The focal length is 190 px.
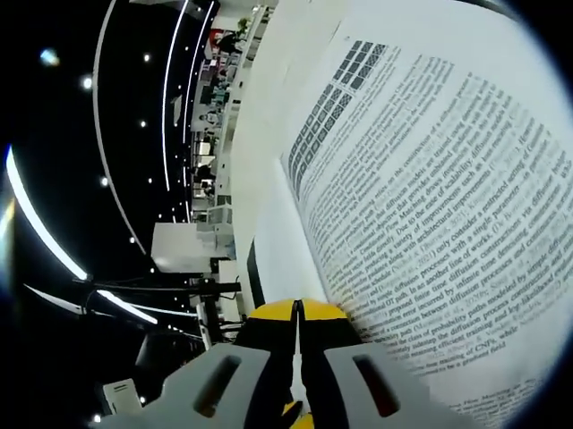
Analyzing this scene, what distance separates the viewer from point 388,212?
6.8 cm

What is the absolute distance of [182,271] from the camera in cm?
421.1

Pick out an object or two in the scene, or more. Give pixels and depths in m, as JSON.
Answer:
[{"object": "printed page", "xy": [421, 180], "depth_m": 0.053}]

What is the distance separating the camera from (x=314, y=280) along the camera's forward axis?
12.2 centimetres

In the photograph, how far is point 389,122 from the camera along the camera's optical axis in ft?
0.208

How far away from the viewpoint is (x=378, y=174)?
7.2 centimetres

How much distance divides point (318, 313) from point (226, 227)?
11.257 ft

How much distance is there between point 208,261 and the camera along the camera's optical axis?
4.165 meters

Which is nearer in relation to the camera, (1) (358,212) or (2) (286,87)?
(1) (358,212)

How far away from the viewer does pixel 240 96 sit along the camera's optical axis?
5.726 feet

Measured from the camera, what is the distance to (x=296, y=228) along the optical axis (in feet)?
0.482

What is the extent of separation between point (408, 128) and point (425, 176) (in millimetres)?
20

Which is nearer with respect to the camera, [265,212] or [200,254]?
[265,212]

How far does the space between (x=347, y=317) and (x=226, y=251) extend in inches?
174.00

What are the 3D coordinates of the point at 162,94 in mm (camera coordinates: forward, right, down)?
(3081, -3303, -3115)

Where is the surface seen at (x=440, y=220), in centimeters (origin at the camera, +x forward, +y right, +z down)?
(4.7, 4.6, 0.1)

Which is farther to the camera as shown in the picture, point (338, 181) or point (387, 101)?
point (338, 181)

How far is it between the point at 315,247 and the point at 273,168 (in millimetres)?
152
